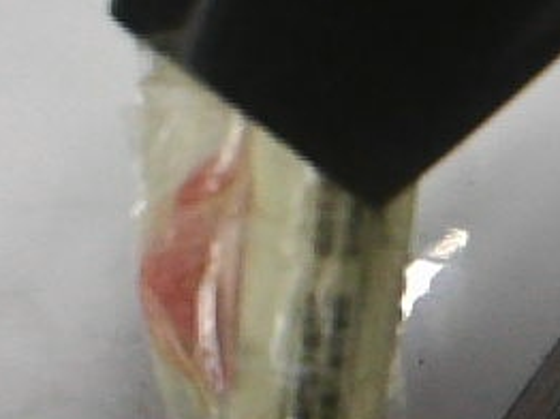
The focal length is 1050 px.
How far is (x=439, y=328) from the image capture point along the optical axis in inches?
9.14

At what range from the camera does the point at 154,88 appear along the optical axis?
12.5 cm

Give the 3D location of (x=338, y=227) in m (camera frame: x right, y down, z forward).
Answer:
(0.005, 0.002, 0.095)

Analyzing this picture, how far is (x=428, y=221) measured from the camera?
0.797 ft

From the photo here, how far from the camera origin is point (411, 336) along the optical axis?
22.8 centimetres

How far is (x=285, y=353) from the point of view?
99 mm

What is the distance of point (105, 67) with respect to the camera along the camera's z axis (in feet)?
0.723

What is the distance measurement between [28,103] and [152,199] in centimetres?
9.6

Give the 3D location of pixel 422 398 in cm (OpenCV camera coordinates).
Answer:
(3.0, 4.0, 22.3)

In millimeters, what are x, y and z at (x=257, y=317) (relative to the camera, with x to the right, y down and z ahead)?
(-2, 10, 101)

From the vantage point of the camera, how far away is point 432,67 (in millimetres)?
78

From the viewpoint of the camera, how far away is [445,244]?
9.54 inches

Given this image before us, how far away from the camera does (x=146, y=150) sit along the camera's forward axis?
0.124 meters

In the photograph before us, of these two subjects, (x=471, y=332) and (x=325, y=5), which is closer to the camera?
(x=325, y=5)

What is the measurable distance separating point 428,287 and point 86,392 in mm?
84

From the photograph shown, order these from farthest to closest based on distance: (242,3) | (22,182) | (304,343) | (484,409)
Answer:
(484,409), (22,182), (304,343), (242,3)

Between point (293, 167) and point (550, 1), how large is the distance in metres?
0.028

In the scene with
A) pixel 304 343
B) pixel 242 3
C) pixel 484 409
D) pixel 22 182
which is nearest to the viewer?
pixel 242 3

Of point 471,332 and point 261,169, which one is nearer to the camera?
point 261,169

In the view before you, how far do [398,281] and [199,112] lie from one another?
1.26 inches

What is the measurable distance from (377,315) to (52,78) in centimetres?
13.3

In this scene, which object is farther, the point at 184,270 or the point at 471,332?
the point at 471,332

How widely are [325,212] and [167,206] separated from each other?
2.9 cm
